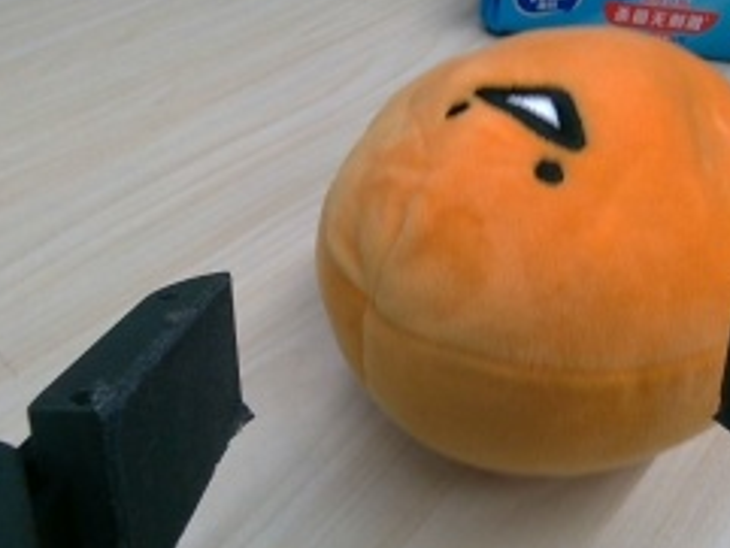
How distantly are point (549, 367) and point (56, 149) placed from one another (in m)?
0.262

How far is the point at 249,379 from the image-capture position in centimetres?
21.9

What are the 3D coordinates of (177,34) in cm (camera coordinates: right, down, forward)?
(-10.5, -13.6, 38.1)

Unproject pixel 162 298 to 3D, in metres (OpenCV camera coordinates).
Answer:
(-0.027, 0.003, 0.092)

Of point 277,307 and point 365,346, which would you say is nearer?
point 365,346

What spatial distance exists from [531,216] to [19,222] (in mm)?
225

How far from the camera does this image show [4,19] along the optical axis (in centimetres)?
39.7

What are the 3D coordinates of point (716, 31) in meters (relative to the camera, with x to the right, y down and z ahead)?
(0.191, -0.132, 0.338)

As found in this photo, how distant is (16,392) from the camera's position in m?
0.218

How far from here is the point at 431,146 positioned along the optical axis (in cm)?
13.6

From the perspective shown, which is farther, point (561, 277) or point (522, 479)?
point (522, 479)

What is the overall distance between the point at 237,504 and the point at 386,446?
0.148 ft

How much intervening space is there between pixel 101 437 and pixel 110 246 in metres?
0.211

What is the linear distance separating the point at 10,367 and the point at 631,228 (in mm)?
199

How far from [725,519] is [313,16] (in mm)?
339

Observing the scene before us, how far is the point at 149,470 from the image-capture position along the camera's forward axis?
7.4 centimetres

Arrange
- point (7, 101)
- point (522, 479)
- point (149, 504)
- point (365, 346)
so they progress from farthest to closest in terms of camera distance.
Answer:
point (7, 101), point (522, 479), point (365, 346), point (149, 504)

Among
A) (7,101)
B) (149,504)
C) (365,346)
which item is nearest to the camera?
(149,504)

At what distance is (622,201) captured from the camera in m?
0.127

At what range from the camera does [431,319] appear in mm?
130

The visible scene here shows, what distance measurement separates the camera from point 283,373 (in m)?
0.219

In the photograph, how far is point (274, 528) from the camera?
185 mm
